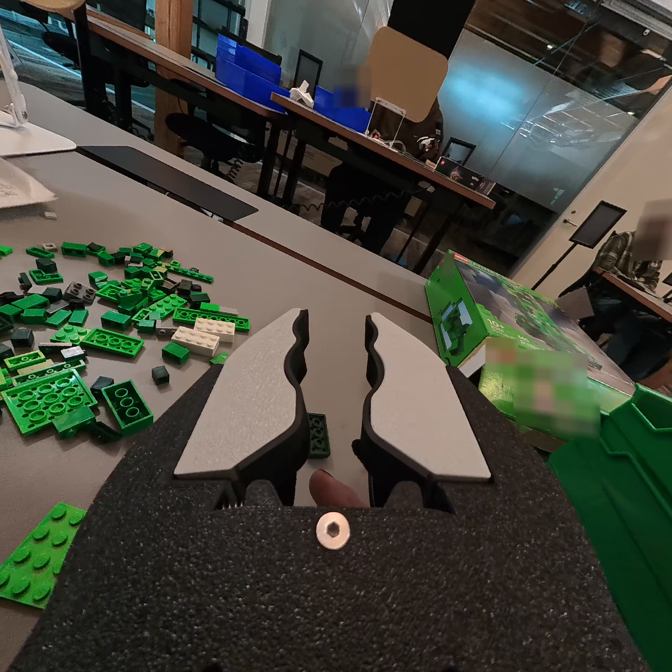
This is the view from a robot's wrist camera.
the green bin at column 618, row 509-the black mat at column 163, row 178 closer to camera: green bin
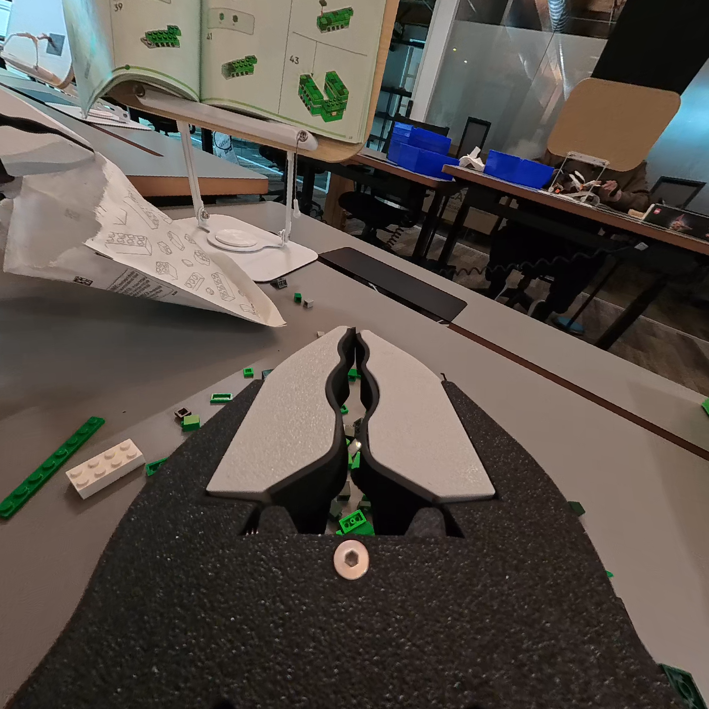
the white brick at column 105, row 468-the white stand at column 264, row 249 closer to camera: white brick
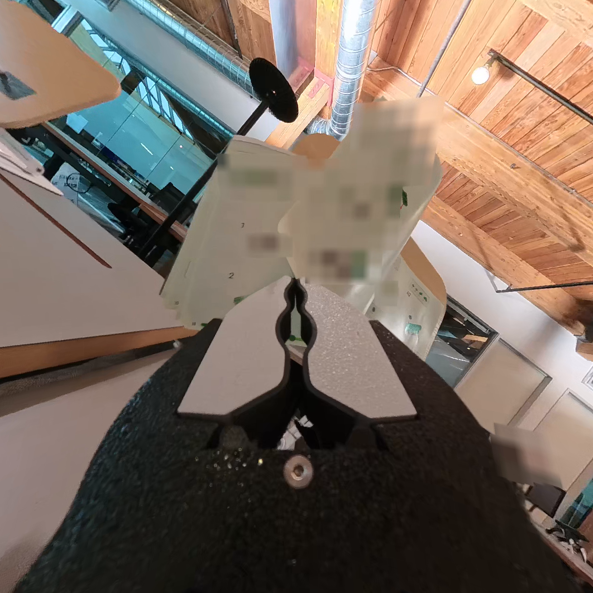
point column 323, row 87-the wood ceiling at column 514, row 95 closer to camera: wood ceiling at column 514, row 95
